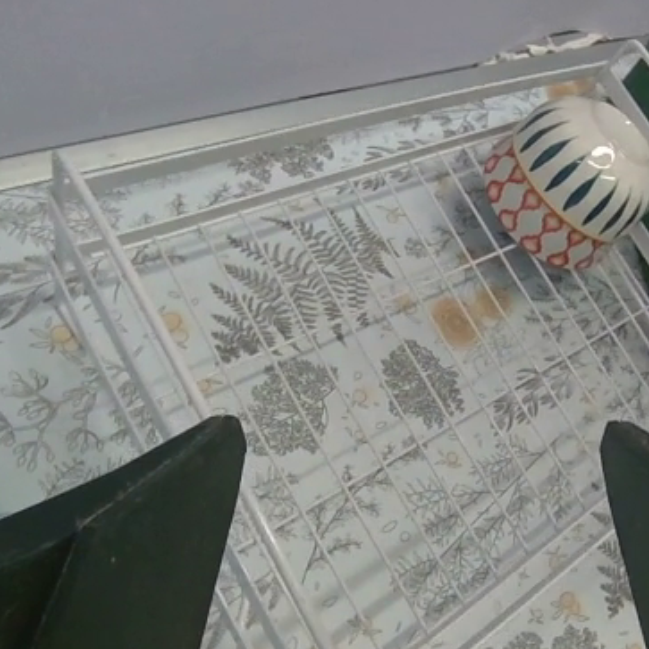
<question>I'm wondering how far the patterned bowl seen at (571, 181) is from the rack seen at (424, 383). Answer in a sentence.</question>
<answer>The rack seen at (424, 383) and the patterned bowl seen at (571, 181) are 0.163 meters apart.</answer>
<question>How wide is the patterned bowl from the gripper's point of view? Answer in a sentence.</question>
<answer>The width of the patterned bowl is 0.111 meters.</answer>
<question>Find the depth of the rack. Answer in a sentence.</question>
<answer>From the viewpoint of this photo, the rack is 0.469 meters away.</answer>
